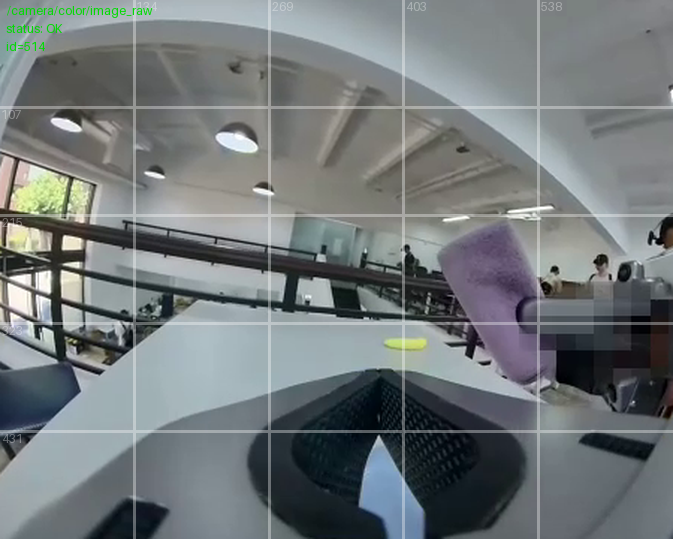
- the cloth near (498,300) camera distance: 14.1 centimeters
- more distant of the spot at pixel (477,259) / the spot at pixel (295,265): the spot at pixel (295,265)
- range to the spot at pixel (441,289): 129.8 centimeters
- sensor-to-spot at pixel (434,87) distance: 112.8 centimeters
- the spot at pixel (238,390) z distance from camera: 42.2 centimeters
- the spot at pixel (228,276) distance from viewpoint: 603.0 centimeters
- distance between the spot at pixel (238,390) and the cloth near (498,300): 47.9 centimeters
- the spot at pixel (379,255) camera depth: 682.4 centimeters
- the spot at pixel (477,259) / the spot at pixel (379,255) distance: 679.4 centimeters
